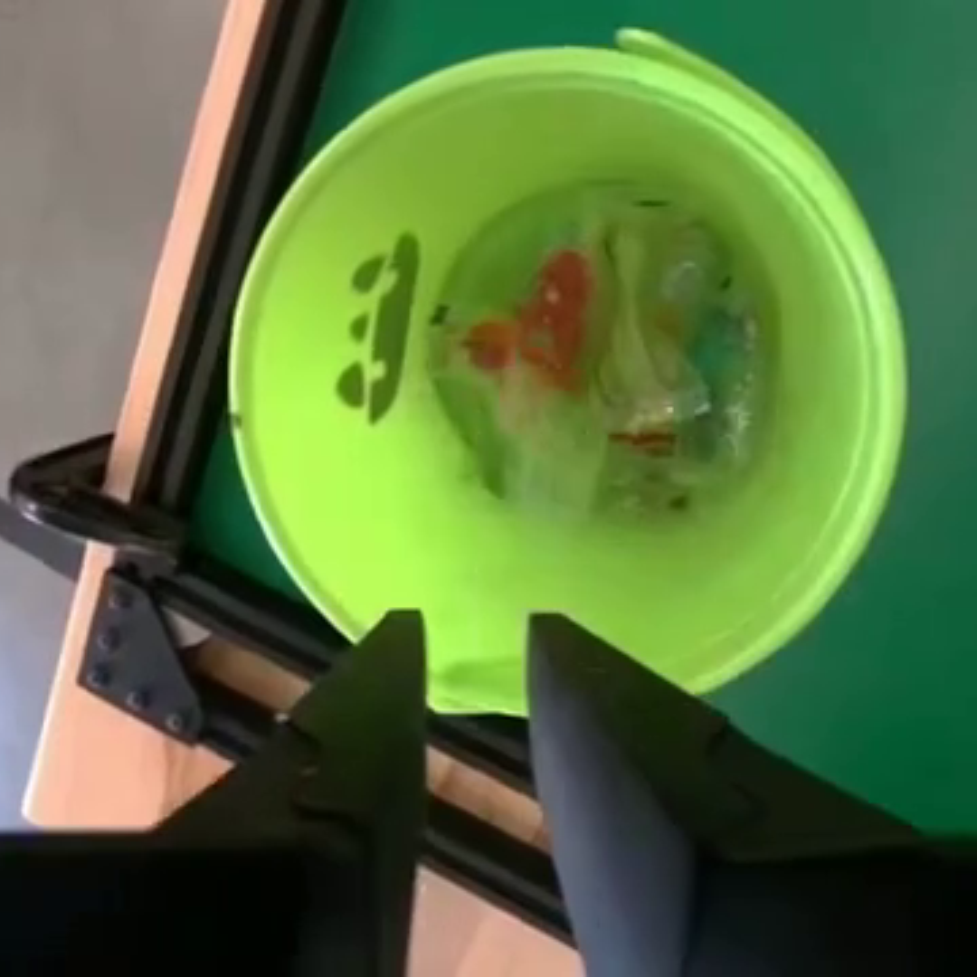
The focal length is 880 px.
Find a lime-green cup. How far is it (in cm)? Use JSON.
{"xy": [701, 584], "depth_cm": 22.9}
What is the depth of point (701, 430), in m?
0.262
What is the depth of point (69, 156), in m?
1.246
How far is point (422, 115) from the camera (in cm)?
18.7
